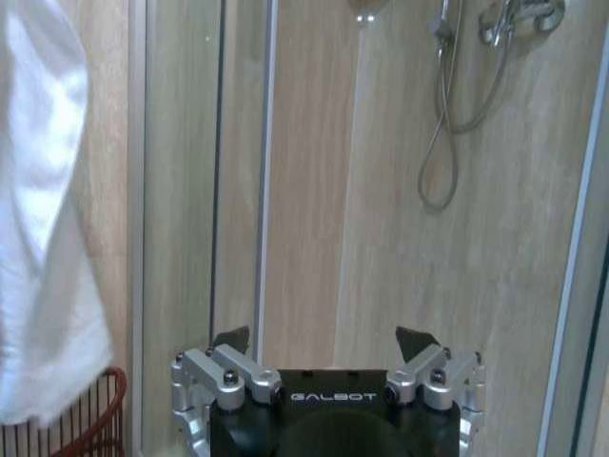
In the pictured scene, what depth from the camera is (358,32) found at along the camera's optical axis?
1294 millimetres

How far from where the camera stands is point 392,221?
1.21m

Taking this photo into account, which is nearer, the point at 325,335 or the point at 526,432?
the point at 526,432

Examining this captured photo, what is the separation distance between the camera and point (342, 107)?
1.28 metres

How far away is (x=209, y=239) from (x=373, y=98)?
959 millimetres

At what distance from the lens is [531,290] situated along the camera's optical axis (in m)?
0.88

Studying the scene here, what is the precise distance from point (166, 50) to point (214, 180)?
1.350 feet

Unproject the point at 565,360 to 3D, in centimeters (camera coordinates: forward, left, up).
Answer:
(51.2, -43.6, -16.1)

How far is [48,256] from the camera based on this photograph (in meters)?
0.69

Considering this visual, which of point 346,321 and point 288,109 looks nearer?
point 288,109

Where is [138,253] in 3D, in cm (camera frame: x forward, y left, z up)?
(77.4, 41.4, -4.1)

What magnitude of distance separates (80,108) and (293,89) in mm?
642

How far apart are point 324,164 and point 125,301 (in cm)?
78.9

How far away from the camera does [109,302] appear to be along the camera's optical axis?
77.5 centimetres

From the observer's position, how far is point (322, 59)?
118.1cm

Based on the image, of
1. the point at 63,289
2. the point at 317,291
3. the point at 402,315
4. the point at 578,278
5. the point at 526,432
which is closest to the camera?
the point at 578,278

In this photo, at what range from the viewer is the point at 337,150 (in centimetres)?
129.7
